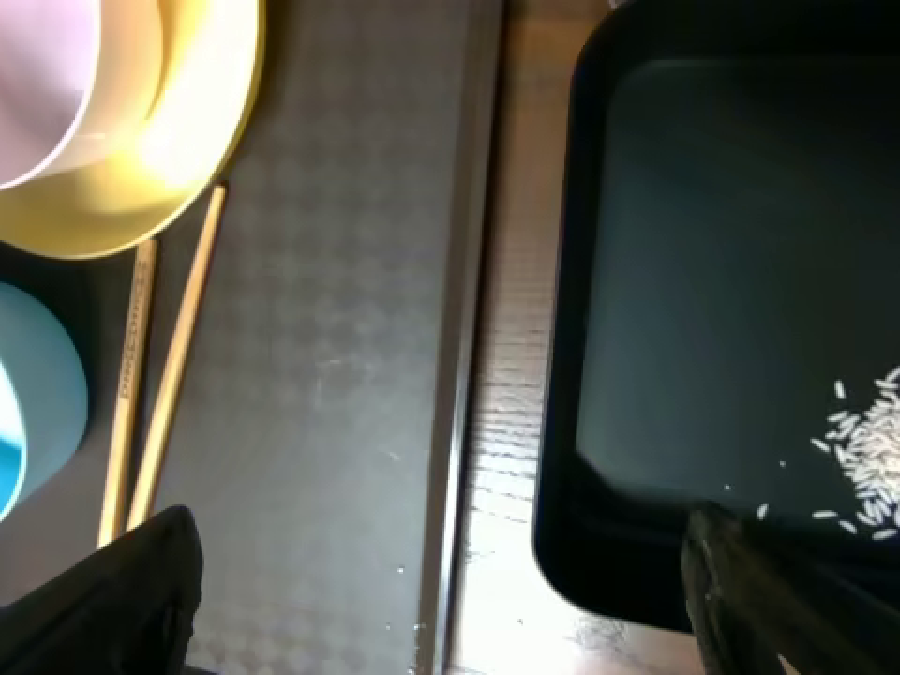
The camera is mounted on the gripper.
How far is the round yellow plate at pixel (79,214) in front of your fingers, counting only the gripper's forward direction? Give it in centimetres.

roughly 18.4 centimetres

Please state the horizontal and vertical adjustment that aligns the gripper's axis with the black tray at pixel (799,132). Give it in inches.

right: 4.5 inches, up: 2.0 inches

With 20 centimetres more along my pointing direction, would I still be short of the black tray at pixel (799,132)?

no

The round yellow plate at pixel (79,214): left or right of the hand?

left

